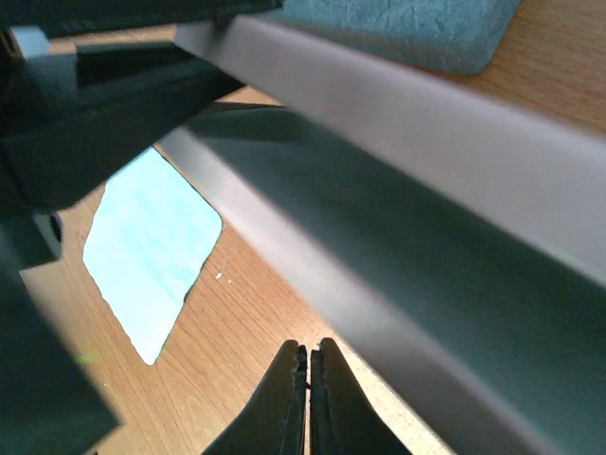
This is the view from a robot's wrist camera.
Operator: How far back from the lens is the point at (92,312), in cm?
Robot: 32.5
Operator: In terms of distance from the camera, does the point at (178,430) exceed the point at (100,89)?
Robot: Yes.
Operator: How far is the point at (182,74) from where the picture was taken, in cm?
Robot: 9.3
